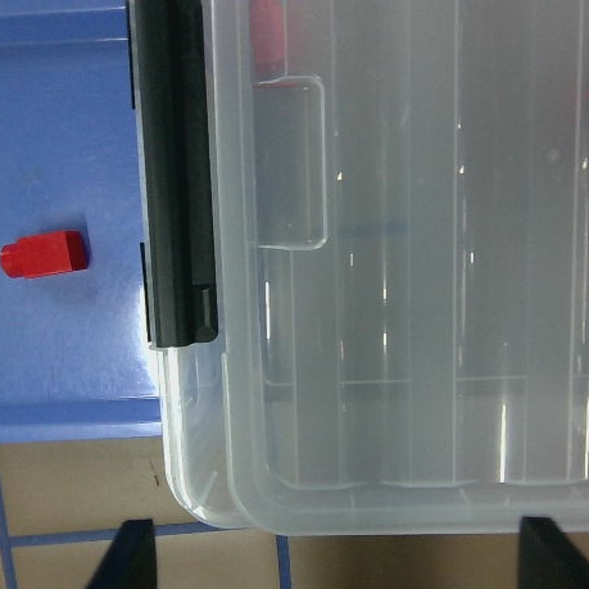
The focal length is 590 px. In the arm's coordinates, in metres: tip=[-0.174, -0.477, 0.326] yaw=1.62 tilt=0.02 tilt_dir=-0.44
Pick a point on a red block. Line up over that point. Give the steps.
Red block: pixel (58, 250)
Where the gripper would land: (314, 330)
Gap right in the image ≈ -0.194 m
Gap up in the image ≈ 0.067 m
Image right, in the arm's axes = (cos(yaw), sin(yaw)) = (cos(1.62), sin(1.62)) = (-0.049, 0.999)
Image up, in the arm's axes = (-sin(yaw), cos(yaw)) = (-0.999, -0.049)
Move = gap right · image right + gap up · image up = -0.194 · (-0.049, 0.999) + 0.067 · (-0.999, -0.049) = (-0.057, -0.197) m
New position = tip + move = (-0.174, -0.477) + (-0.057, -0.197) = (-0.231, -0.674) m
Distance to move = √((-0.057)² + (-0.197)²) = 0.205 m
Lined up before moving (within 0.02 m)? 0.205 ≥ 0.02, so no
